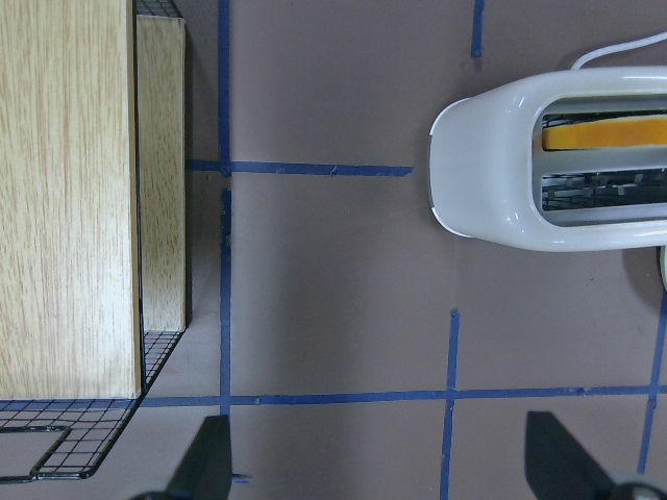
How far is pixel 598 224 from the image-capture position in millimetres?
350

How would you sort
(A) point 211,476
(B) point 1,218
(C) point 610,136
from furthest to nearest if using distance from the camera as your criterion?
(C) point 610,136, (B) point 1,218, (A) point 211,476

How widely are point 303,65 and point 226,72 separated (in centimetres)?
7.3

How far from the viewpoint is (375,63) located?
1.531ft

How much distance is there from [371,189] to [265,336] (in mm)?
185

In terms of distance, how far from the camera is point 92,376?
299 mm

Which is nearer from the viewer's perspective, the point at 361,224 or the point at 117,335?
the point at 117,335

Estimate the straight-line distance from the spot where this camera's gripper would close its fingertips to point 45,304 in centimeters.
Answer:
23.0

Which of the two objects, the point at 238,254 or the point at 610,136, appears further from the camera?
the point at 238,254

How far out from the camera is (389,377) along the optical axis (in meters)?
0.514

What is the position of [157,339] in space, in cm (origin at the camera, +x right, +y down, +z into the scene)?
(-17.7, 8.8, 47.3)

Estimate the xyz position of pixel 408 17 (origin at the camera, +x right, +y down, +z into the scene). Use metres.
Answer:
(0.067, -0.224, 0.464)

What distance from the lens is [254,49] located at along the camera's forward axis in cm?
45.1

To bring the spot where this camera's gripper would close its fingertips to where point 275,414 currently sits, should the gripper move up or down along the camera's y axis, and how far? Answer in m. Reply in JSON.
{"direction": "down", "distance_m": 0.115}

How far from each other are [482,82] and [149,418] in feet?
1.564

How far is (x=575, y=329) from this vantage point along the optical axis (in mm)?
533

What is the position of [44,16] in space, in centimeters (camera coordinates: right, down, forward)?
(-16.6, -13.2, 27.0)

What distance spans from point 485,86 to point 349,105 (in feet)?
0.454

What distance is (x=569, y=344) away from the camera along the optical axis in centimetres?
53.4

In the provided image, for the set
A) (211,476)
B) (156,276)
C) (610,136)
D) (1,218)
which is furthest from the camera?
(156,276)

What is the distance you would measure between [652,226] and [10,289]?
43.5 centimetres

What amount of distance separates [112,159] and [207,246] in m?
0.195

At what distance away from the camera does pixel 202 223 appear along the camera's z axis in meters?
0.467

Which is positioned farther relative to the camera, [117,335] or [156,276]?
[156,276]

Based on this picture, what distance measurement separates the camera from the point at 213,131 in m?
0.457

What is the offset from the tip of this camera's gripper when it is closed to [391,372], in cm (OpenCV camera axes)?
(4.5, 7.3, 35.3)

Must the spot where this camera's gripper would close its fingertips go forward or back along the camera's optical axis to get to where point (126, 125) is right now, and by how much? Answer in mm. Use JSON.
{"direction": "forward", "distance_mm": 120}
